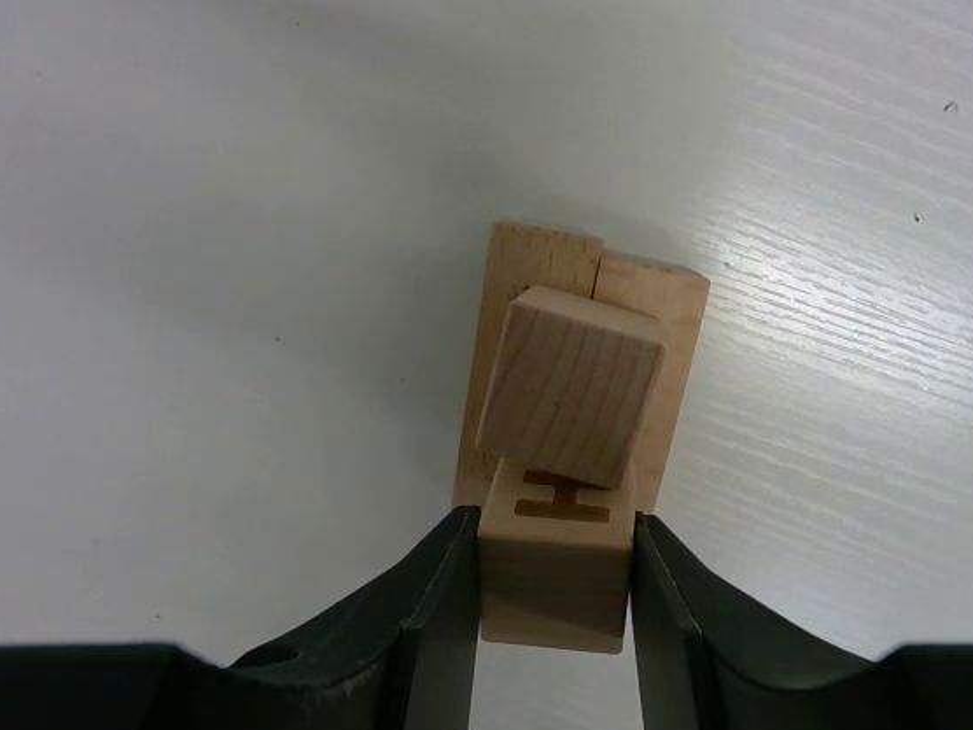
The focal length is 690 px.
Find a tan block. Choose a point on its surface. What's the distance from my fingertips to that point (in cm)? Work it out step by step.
Where the fingertips would meet: at (550, 529), depth ≈ 14.9 cm
Tan block: at (576, 366), depth ≈ 12.4 cm
Forward = object depth − fingertip depth = 12.4 − 14.9 = -2.5 cm
Right of the fingertips ≈ 0.5 cm
Down from the fingertips ≈ -3.3 cm
Total distance = √(forward² + right² + down²) = √((-2.5)² + 0.5² + (-3.3)²) = 4.2 cm
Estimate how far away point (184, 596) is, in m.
0.202
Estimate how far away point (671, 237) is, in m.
0.159
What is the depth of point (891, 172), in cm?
15.1
